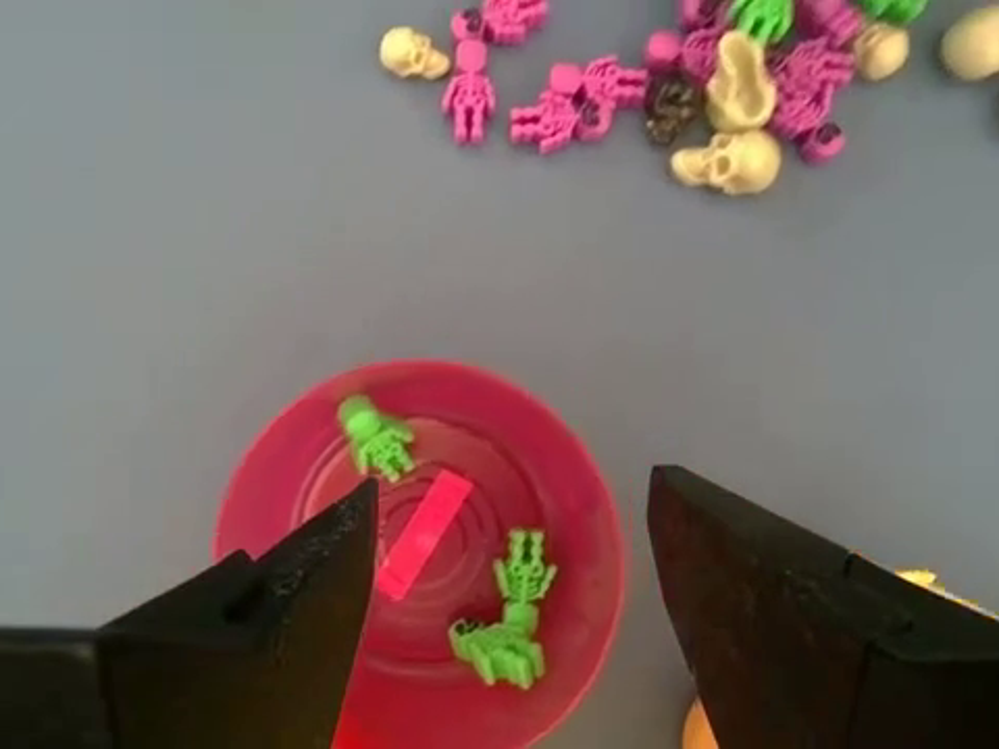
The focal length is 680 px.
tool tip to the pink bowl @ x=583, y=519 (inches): 4.3
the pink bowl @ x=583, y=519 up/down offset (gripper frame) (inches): 2.2 down
